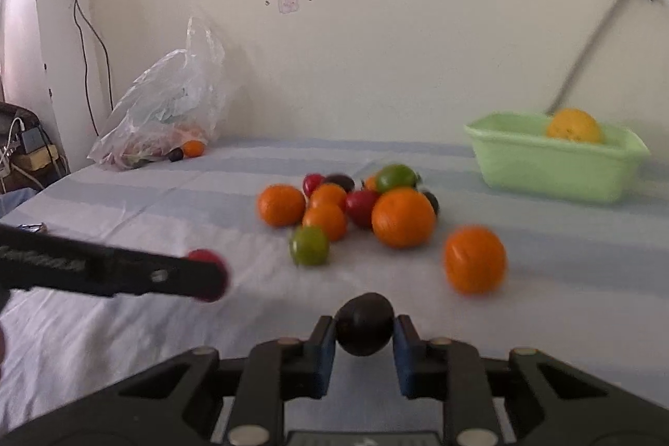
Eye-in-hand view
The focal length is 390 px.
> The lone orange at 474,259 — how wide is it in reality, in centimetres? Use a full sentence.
A gripper closing on the lone orange at 474,259 needs an opening of about 3.5 cm.
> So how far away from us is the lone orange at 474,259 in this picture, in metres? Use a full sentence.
The lone orange at 474,259 is at a depth of 0.194 m.
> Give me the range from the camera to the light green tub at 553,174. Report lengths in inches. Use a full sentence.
The camera sees the light green tub at 553,174 at a depth of 11.6 in.
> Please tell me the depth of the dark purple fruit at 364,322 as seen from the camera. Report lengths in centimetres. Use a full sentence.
The range from the camera to the dark purple fruit at 364,322 is 13.5 cm.
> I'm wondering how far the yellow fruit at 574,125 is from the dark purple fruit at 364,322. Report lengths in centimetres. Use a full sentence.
The vector from the dark purple fruit at 364,322 to the yellow fruit at 574,125 has a length of 34.1 cm.
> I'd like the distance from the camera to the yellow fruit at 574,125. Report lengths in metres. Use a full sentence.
The yellow fruit at 574,125 lies at roughly 0.350 m from the camera.
